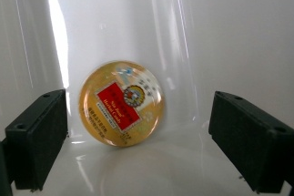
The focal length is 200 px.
Q1. What's the round gold tin at (122, 103)'s width?
[A] 4 centimeters [B] 8 centimeters
A1. [B] 8 centimeters

